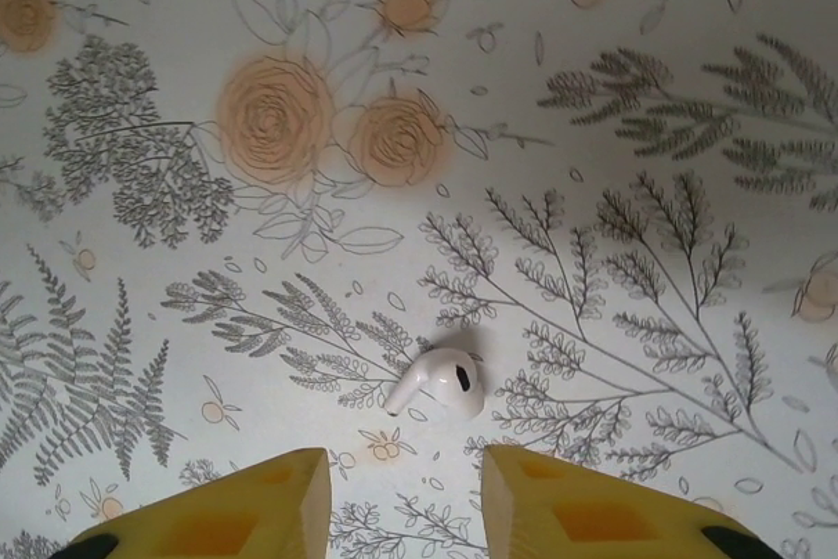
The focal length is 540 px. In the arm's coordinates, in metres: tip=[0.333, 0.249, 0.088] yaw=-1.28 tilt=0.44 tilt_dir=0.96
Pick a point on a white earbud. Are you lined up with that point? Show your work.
White earbud: pixel (443, 372)
Where the gripper would land: (469, 360)
Offset right in the picture ≈ -0.008 m
Offset up in the picture ≈ -0.004 m
Picture right, in the arm's axes = (cos(yaw), sin(yaw)) = (cos(-1.28), sin(-1.28)) = (0.287, -0.958)
Picture up, in the arm's axes = (-sin(yaw), cos(yaw)) = (0.958, 0.287)
Move = offset right × picture right + offset up × picture up = -0.008 × (0.287, -0.958) + (-0.004) × (0.958, 0.287) = (-0.006, 0.007) m
New position = tip + move = (0.333, 0.249) + (-0.006, 0.007) = (0.327, 0.256) m
Length of the move = √((-0.006)² + 0.007²) = 0.009 m
Lined up (within 0.02 m)? 0.009 < 0.02, so yes
